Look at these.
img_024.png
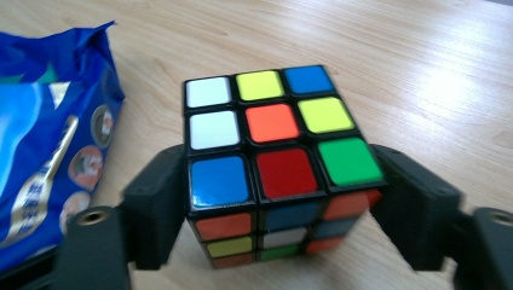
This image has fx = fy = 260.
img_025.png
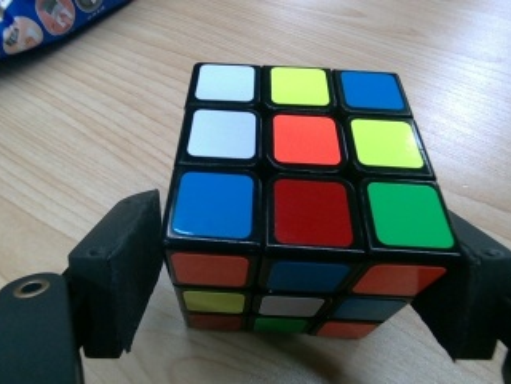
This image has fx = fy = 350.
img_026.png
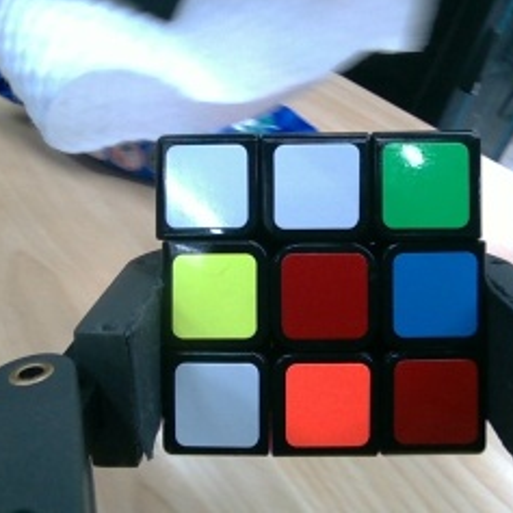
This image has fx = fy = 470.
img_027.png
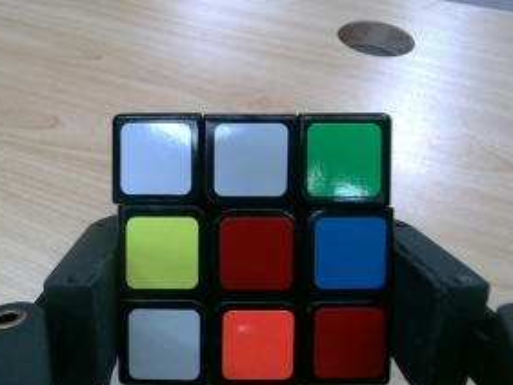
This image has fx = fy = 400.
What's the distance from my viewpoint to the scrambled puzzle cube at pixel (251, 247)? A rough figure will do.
80 mm
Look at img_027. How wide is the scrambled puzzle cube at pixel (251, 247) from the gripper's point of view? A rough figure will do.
55 mm
